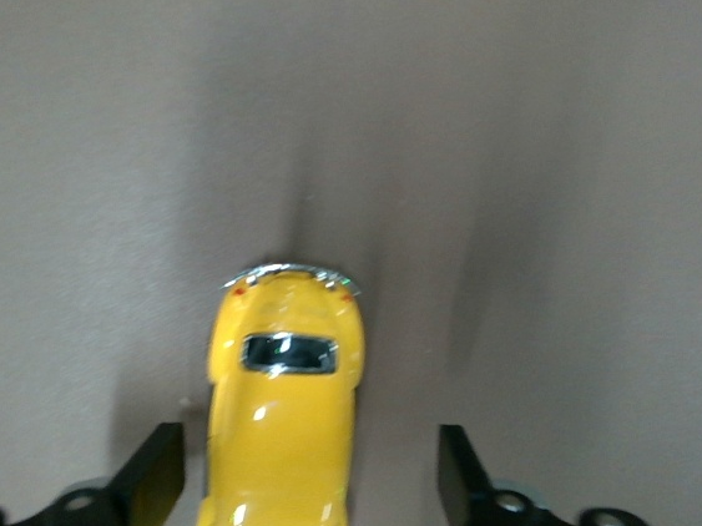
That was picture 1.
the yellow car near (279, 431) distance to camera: 126 millimetres
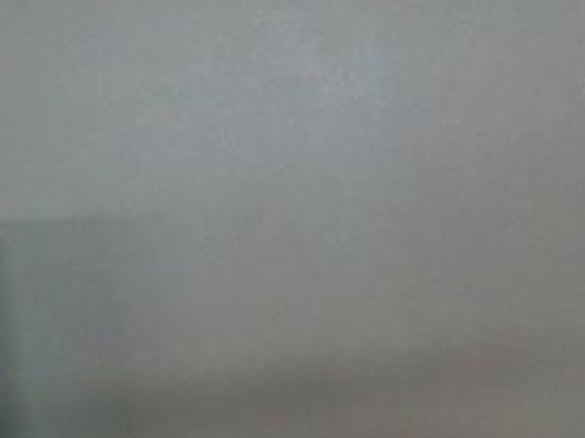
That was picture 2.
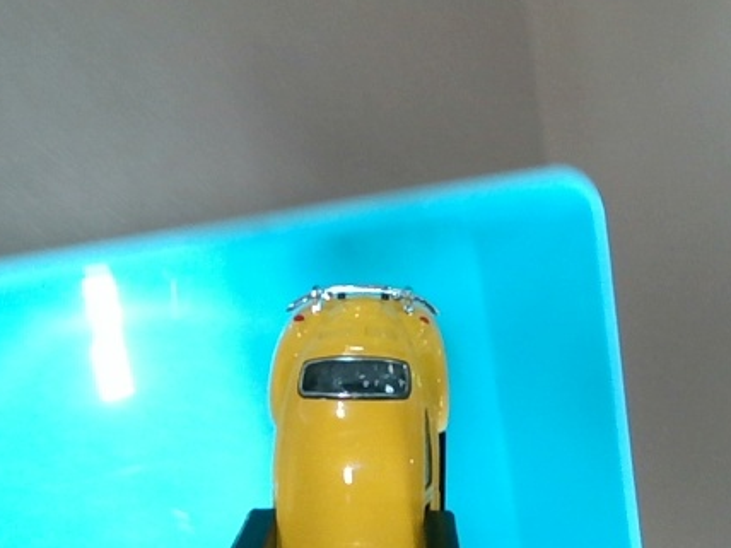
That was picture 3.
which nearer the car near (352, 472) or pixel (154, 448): the car near (352, 472)
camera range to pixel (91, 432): 267 millimetres
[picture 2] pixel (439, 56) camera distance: 552 millimetres
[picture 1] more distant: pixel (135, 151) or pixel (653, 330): pixel (653, 330)
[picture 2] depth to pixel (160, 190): 552 millimetres
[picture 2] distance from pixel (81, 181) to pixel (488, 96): 275 millimetres
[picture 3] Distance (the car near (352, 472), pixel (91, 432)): 165 millimetres
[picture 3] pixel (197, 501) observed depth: 276 millimetres
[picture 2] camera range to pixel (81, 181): 551 millimetres
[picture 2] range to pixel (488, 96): 553 millimetres
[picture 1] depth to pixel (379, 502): 166 millimetres
